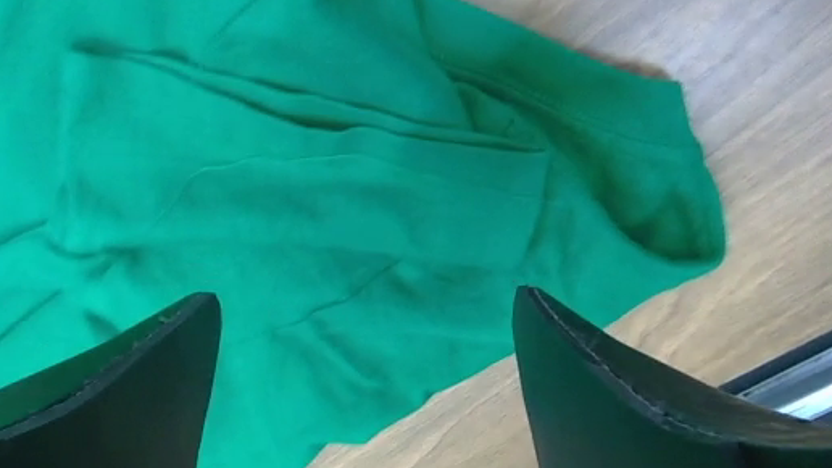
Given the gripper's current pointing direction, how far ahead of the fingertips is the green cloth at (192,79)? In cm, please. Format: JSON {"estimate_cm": 10.6}
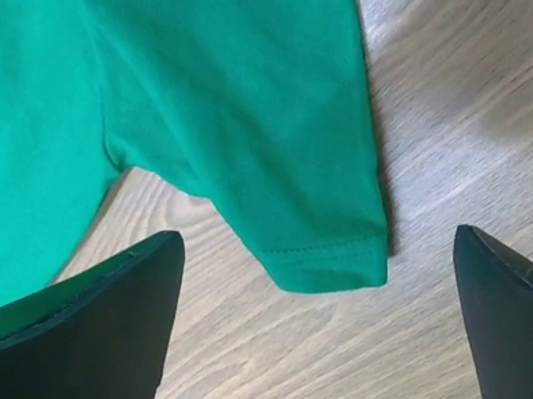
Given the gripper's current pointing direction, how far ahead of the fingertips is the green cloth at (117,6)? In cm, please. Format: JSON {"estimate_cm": 8.8}
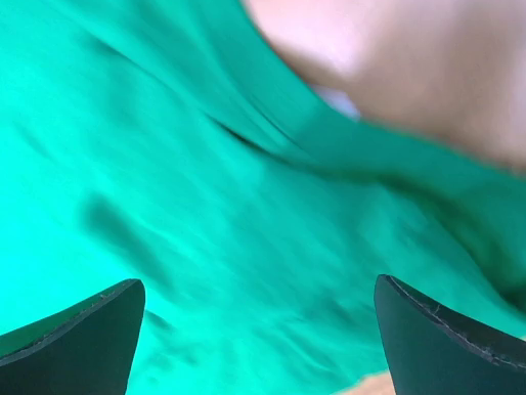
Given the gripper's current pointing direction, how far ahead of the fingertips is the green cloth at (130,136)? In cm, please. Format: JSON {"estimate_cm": 10.3}
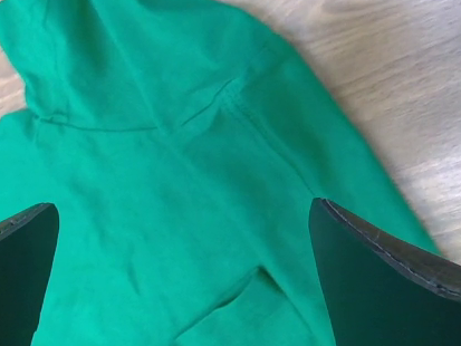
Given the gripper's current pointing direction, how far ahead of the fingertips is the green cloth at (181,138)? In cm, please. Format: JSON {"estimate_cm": 8.9}
